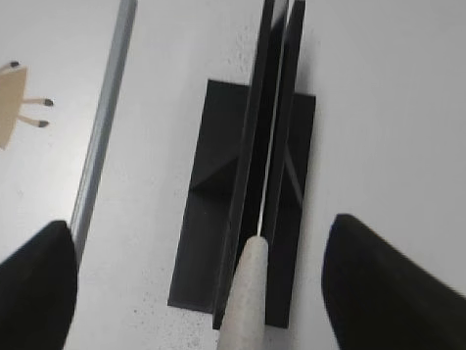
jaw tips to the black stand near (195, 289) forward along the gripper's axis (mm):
150
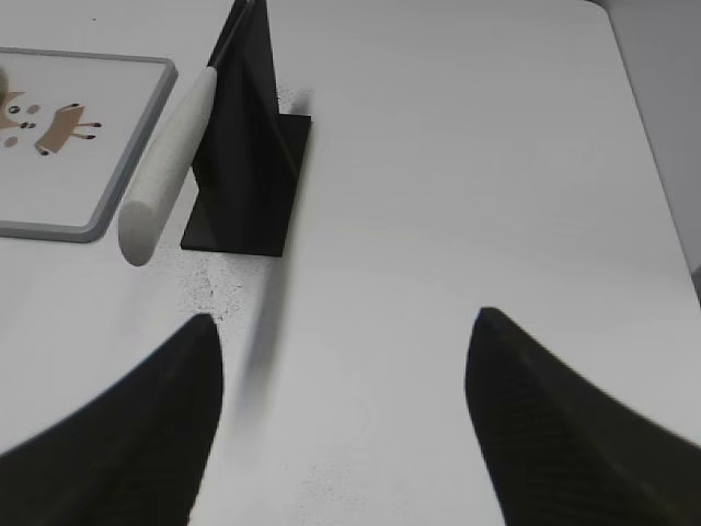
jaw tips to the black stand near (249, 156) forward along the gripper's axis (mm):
289
